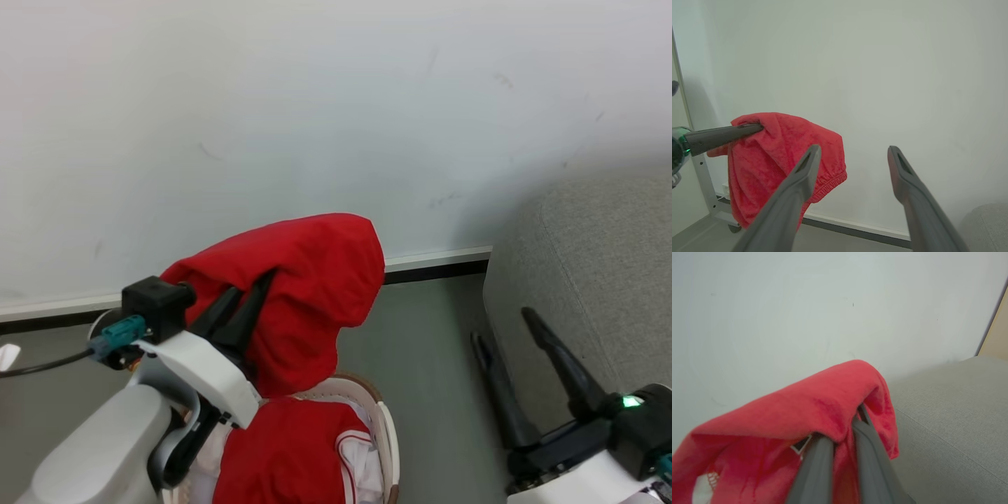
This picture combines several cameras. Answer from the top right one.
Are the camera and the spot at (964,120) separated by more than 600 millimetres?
No
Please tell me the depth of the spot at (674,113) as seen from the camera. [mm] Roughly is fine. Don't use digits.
Six hundred ninety-three millimetres
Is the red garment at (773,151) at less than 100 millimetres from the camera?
No
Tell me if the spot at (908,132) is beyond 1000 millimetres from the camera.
No
